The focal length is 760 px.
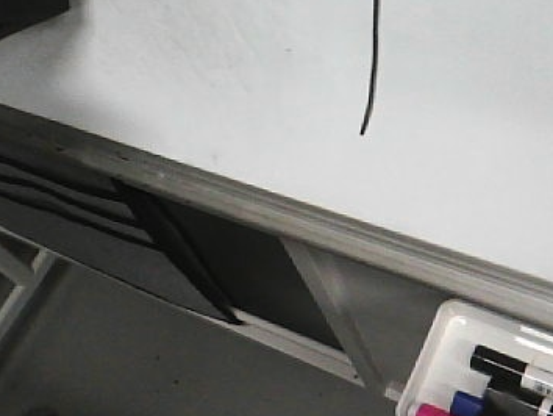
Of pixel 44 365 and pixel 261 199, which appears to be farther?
pixel 44 365

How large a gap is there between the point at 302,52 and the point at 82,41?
13.5cm

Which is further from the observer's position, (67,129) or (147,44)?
(67,129)

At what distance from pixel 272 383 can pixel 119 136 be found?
895mm

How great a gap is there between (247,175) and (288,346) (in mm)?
438

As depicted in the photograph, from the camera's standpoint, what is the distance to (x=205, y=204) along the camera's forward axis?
1.288 ft

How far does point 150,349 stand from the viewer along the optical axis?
135.0cm

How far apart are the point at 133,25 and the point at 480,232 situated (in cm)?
19.6

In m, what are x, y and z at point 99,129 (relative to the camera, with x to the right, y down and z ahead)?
(-0.098, -0.043, 0.423)

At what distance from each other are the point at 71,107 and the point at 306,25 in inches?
6.39

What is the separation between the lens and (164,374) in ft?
4.318

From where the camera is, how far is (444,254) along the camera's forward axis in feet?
1.086

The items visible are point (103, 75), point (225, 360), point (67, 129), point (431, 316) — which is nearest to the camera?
point (103, 75)

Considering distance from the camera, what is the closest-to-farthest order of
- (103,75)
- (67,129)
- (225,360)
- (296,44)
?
(296,44) → (103,75) → (67,129) → (225,360)

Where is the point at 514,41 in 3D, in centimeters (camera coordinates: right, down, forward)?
(8.7, -6.1, 28.6)

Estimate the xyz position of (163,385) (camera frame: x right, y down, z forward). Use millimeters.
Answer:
(-196, 307, 1307)

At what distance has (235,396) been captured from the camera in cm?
125.5

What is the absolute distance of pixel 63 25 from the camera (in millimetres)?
412

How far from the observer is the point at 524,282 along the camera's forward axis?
314 millimetres

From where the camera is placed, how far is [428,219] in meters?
0.330

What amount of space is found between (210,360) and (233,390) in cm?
7.2

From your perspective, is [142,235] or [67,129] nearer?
[67,129]

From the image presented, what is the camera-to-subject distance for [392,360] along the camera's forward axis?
0.654 m
